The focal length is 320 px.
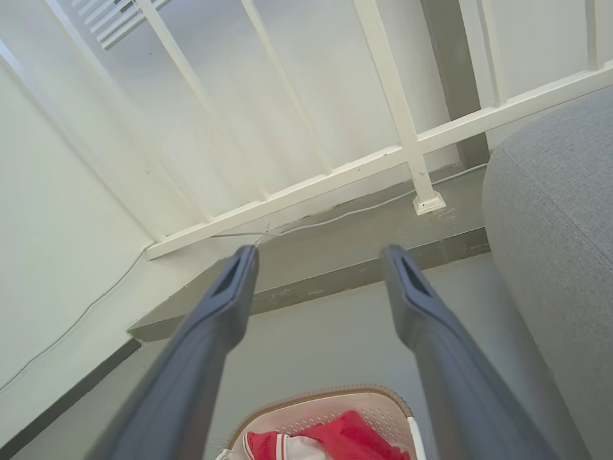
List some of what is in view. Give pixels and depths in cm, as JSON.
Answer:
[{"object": "basket", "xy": [320, 398], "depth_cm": 45.4}, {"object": "seat", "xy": [608, 243], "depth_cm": 24.3}]

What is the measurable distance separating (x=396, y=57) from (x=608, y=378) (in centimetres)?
85.7

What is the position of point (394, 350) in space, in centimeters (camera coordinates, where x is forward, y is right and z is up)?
(61.5, 17.6, -23.8)

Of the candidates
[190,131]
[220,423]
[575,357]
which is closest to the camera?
[575,357]

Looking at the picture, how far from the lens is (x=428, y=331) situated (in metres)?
0.075

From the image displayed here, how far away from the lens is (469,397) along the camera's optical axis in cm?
6.0

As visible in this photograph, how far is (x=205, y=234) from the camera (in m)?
0.939

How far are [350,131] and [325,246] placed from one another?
372 mm

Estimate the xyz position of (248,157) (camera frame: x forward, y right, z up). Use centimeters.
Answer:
(104.8, -19.2, 24.3)

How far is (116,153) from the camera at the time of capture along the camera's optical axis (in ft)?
2.967

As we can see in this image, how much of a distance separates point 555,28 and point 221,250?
1.159 meters

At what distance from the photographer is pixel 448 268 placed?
71.0cm

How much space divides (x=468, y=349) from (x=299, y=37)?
0.947 meters

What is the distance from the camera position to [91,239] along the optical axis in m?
0.916

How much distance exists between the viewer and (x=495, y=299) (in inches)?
23.58

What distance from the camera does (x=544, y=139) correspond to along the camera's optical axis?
1.211ft

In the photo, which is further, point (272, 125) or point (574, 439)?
point (272, 125)

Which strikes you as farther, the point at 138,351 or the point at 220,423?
the point at 138,351
